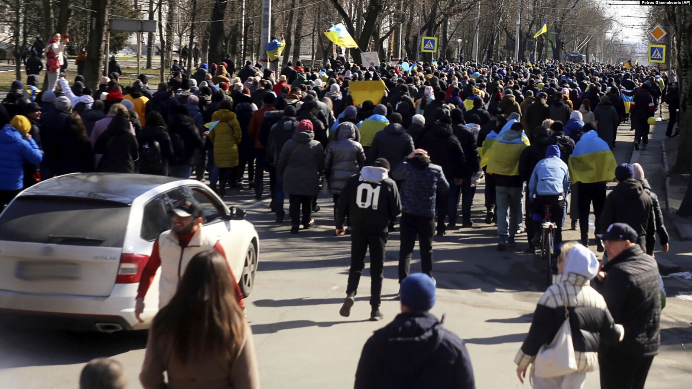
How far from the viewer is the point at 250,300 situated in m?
9.38

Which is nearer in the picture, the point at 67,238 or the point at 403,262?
the point at 67,238

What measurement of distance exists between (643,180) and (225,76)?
16.2 meters

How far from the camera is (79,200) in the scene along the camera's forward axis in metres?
7.21

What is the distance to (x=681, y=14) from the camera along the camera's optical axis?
19047 mm

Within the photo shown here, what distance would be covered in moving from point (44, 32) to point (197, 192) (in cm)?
2658

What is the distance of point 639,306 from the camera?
19.2 feet

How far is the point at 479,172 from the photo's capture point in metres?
13.7

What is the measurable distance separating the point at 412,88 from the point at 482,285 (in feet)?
36.6

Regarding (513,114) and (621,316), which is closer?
(621,316)

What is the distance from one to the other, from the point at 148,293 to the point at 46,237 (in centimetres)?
91

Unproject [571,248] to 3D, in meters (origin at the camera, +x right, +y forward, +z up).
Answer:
(1.37, 5.42, -0.33)

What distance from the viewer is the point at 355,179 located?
347 inches

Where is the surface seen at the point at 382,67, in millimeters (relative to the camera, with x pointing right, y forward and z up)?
(1280, 30875, 4404)

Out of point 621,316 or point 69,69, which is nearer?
point 621,316

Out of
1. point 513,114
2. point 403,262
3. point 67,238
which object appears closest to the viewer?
point 67,238

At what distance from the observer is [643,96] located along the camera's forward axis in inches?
973

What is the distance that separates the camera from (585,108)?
66.2 feet

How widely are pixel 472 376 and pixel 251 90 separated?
686 inches

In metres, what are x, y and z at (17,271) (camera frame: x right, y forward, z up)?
(-2.57, 6.96, -0.60)

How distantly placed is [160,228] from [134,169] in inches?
190

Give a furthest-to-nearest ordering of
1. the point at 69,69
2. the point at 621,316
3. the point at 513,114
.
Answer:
the point at 69,69 > the point at 513,114 > the point at 621,316

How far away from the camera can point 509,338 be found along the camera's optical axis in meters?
8.40
